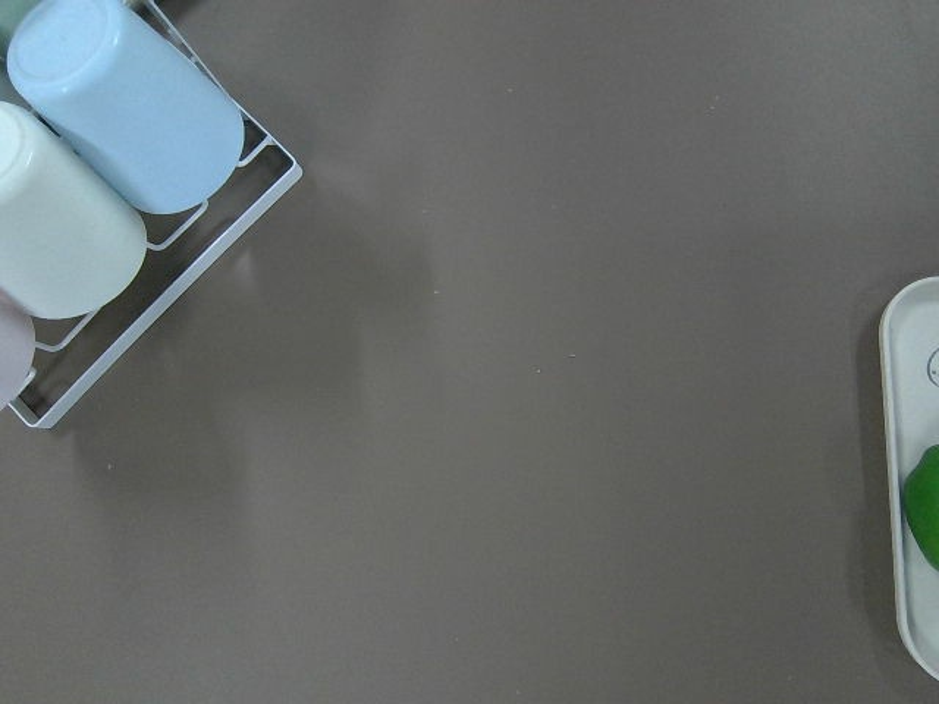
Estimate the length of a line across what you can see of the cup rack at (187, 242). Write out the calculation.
Real size ≈ 23.1 cm
Edge pixels: (14, 409), (275, 139)
Size in the image = √((275 − 14)² + (409 − 139)²) = 376 px
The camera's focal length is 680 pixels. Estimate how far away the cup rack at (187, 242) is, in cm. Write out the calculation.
Depth = focal length × real size ÷ size in the image = 680 × 23.1 ÷ 376 = 41.8 cm
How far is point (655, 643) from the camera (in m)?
0.375
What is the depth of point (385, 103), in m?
0.437
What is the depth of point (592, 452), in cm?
39.4
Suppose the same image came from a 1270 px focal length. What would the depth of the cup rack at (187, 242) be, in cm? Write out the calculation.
Depth = focal length × real size ÷ size in the image = 1270 × 23.1 ÷ 376 = 78.0 cm
